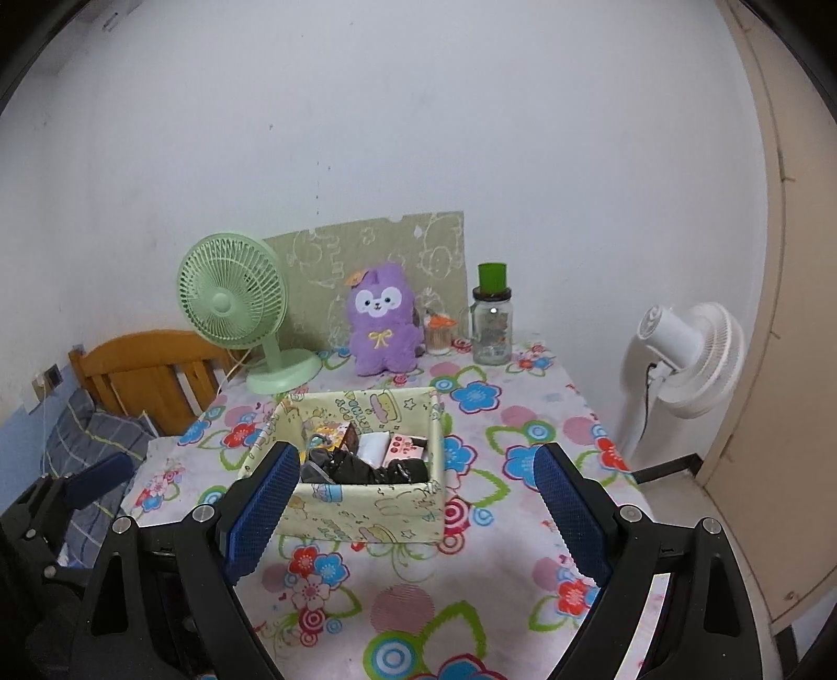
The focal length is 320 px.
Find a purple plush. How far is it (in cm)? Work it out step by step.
Pixel: (379, 308)
Edges: (349, 321), (412, 316)
Size in pixels = sqrt((412 - 349)^2 + (321 - 316)^2) = 63 px
Physical size: about 12.6 cm
Distance from the camera = focal length * physical size / size in pixels = 320 * 12.6 / 63 = 64.0 cm
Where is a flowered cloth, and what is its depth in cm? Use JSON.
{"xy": [492, 603], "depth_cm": 22.5}
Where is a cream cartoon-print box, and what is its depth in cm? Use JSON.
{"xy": [370, 513], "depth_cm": 26.7}
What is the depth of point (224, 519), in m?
0.07
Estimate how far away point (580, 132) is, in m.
0.51
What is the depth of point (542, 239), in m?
0.64
